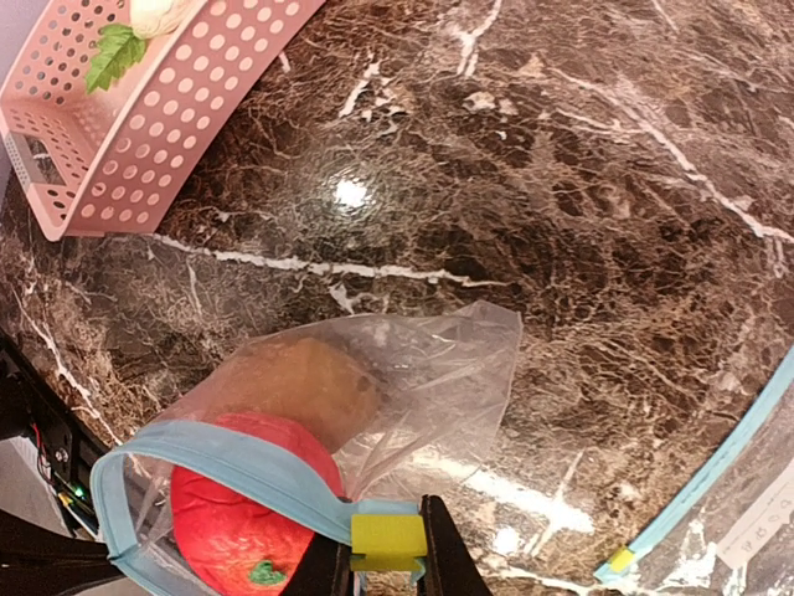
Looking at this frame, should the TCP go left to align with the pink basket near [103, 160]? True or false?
True.
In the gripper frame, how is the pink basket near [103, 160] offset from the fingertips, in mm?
152 millimeters to the left, 74 millimeters up and 136 millimeters forward.
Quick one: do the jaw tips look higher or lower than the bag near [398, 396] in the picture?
Lower.
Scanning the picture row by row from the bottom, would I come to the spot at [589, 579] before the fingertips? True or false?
True.
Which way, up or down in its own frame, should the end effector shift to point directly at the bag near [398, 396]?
Down.
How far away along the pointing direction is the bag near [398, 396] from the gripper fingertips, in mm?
116 millimeters.
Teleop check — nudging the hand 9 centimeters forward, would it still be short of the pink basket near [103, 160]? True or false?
True.
